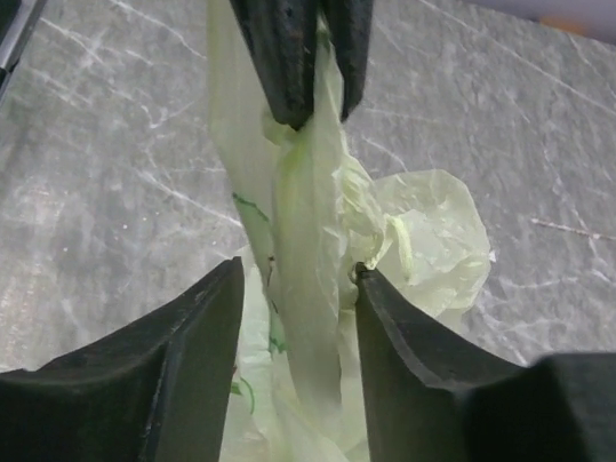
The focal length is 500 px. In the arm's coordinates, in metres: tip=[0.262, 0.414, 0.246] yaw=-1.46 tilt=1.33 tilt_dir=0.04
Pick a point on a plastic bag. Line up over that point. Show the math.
Plastic bag: pixel (328, 220)
Where the gripper would land: (223, 379)
Error right in the image ≈ -0.005 m, ignoring height (the point only appears right of the landing spot because of the viewpoint)
Error up in the image ≈ -0.006 m, ignoring height (the point only appears above the landing spot because of the viewpoint)
Image right, in the arm's axes = (cos(yaw), sin(yaw)) = (cos(-1.46), sin(-1.46)) = (0.111, -0.994)
Image up, in the arm's axes = (-sin(yaw), cos(yaw)) = (0.994, 0.111)
Move = error right × image right + error up × image up = -0.005 × (0.111, -0.994) + (-0.006) × (0.994, 0.111) = (-0.007, 0.004) m
Goal = tip + move = (0.262, 0.414) + (-0.007, 0.004) = (0.255, 0.418) m
Length of the move = √((-0.007)² + 0.004²) = 0.008 m
Lined up before the move (within 0.02 m)? 0.008 < 0.02, so yes
